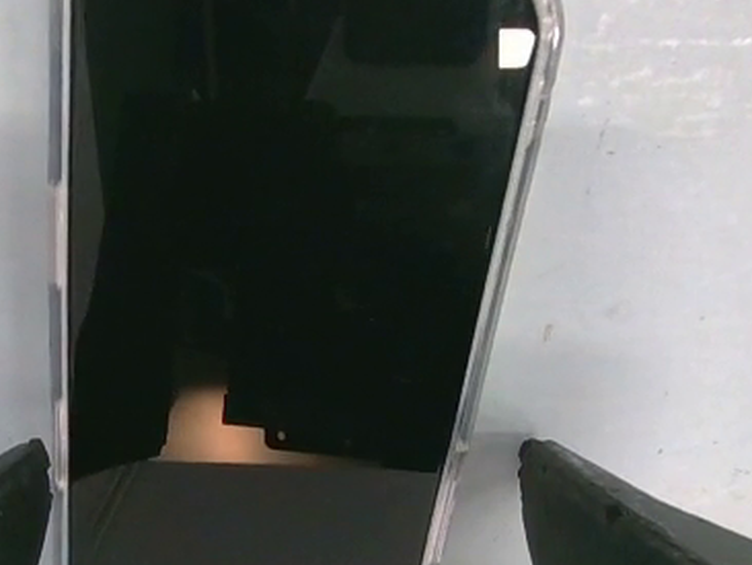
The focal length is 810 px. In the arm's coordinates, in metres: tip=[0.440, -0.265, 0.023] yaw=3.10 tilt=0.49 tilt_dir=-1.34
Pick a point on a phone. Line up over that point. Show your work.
Phone: at (303, 99)
Where the gripper would land: (284, 442)
Error right in the picture: about 0.004 m
Error up in the picture: about 0.061 m
Picture right, in the arm's axes = (cos(yaw), sin(yaw)) = (cos(3.10), sin(3.10)) = (-0.999, 0.042)
Picture up, in the arm's axes = (-sin(yaw), cos(yaw)) = (-0.042, -0.999)
Move = error right * picture right + error up * picture up = 0.004 * (-0.999, 0.042) + 0.061 * (-0.042, -0.999) = (-0.007, -0.061) m
Goal = tip + move = (0.440, -0.265) + (-0.007, -0.061) = (0.433, -0.326) m
Distance to move = sqrt((-0.007)^2 + (-0.061)^2) = 0.061 m
Lined up before the move (within 0.02 m)? 0.061 >= 0.02, so no
